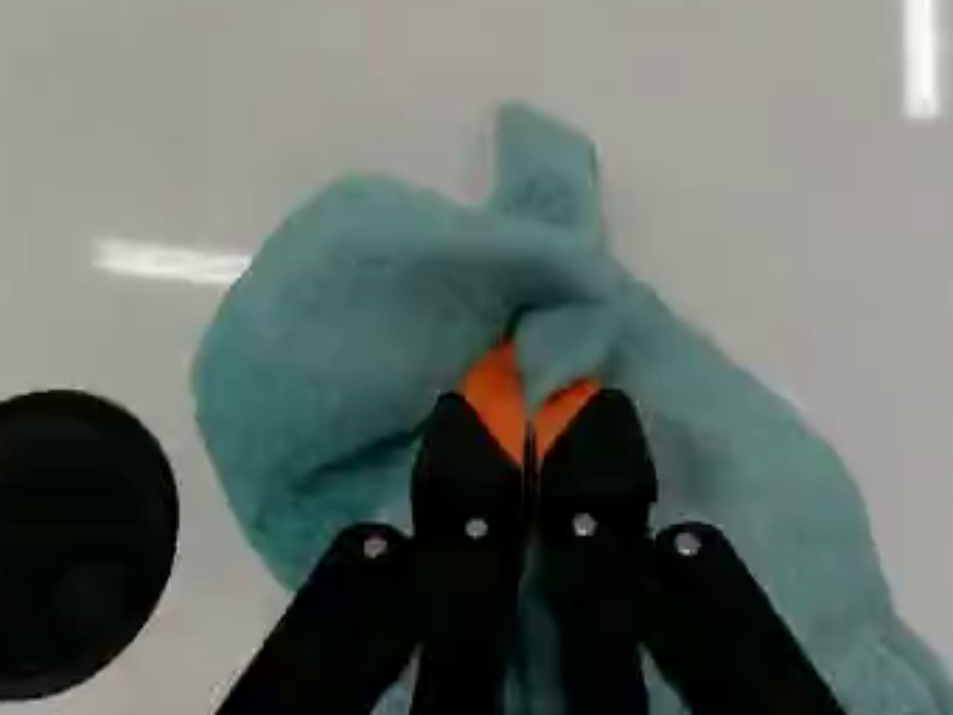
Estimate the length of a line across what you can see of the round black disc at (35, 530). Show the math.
Physical span ≈ 9.0 cm
Opposite edges: (35, 393), (35, 699)
Span in pixels = 699 − 393 = 306 px
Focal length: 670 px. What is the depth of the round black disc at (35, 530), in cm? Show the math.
Depth = focal length × physical span ÷ span in pixels = 670 × 9.0 ÷ 306 = 19.7 cm
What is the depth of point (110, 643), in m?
0.20
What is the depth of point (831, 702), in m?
0.10
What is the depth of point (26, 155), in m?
0.24
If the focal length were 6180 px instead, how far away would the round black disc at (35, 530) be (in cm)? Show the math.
Depth = focal length × physical span ÷ span in pixels = 6180 × 9.0 ÷ 306 = 181.8 cm
